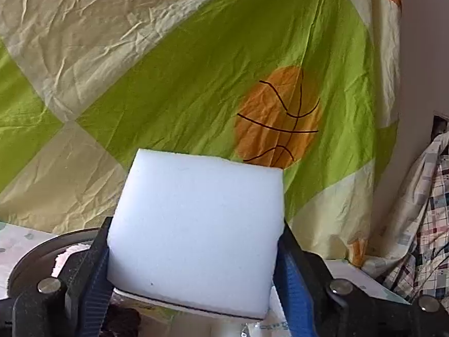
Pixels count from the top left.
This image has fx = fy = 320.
Q1. Before I do anything, I need to know how wide the white foam block located at <196, 228> is.
A1. 0.055 m.

Q2. As seen in the photo, which lies farther from the camera: the white foam block located at <196, 228> or the basketball-print sheet located at <59, 7>?
A2. The basketball-print sheet.

Q3. Next, the distance between the basketball-print sheet located at <59, 7> and the white foam block located at <196, 228>.
A3. 0.385 m.

